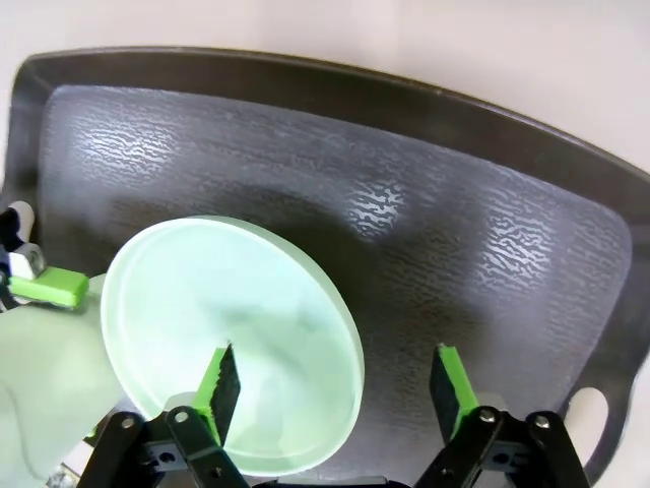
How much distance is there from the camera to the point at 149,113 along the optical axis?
16.7cm

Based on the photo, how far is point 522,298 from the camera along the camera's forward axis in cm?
14.9

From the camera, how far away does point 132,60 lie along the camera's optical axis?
0.457 ft

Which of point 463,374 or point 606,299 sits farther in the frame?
point 606,299

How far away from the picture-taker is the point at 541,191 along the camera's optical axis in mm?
136

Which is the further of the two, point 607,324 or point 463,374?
point 607,324

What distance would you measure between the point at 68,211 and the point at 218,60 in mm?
152

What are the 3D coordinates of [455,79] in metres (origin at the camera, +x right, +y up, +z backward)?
(0.054, 0.072, -0.136)

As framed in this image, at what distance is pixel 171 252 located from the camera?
0.145 metres

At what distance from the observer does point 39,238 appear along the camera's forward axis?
0.701ft

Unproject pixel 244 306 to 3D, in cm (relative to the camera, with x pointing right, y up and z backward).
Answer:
(-3.5, -2.3, -15.3)

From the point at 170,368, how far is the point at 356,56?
17.1 centimetres

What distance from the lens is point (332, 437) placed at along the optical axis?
143 millimetres

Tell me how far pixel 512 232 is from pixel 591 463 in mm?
130

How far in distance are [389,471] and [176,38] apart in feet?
0.884

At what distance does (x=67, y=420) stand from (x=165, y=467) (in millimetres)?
87

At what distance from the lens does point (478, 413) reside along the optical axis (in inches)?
3.67

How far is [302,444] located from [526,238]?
0.135 metres

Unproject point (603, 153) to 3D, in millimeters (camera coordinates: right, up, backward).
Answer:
(102, 37, -105)

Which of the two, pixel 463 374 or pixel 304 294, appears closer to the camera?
pixel 463 374

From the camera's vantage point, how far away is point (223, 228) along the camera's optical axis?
0.134m
